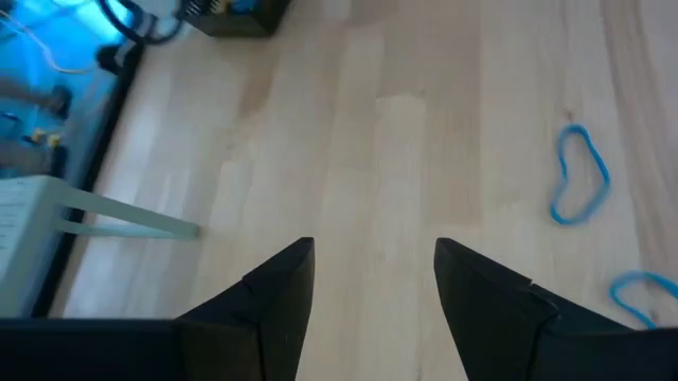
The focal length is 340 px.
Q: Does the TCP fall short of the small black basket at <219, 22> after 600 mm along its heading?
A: nope
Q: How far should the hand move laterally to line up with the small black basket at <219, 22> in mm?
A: left 172 mm
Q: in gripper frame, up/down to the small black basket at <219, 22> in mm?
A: up 114 mm
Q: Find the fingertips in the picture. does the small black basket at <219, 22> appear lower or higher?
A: higher
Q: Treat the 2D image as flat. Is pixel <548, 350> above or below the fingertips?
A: below
